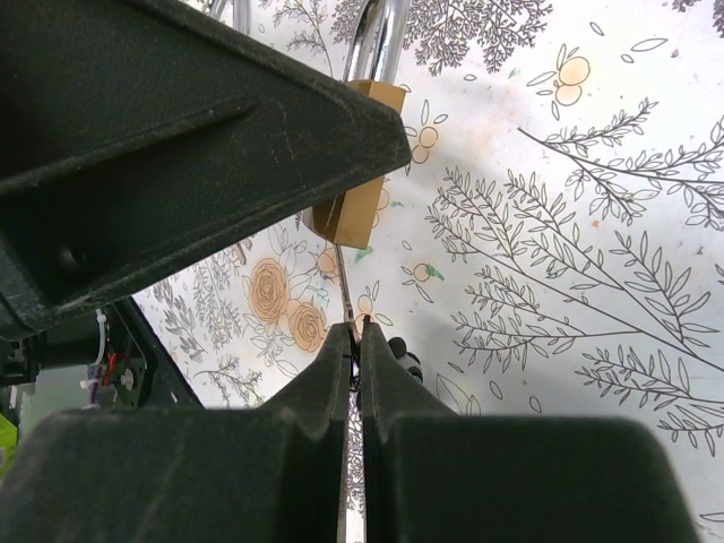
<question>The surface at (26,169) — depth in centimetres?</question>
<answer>about 7.9 cm</answer>
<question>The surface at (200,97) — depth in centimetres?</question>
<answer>about 8.5 cm</answer>
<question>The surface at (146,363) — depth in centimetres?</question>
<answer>about 38.1 cm</answer>
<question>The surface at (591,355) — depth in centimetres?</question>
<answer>about 14.8 cm</answer>
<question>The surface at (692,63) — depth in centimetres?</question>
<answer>about 12.9 cm</answer>
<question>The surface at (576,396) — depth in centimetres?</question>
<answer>about 15.1 cm</answer>
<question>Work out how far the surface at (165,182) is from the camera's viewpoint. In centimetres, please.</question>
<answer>about 8.7 cm</answer>
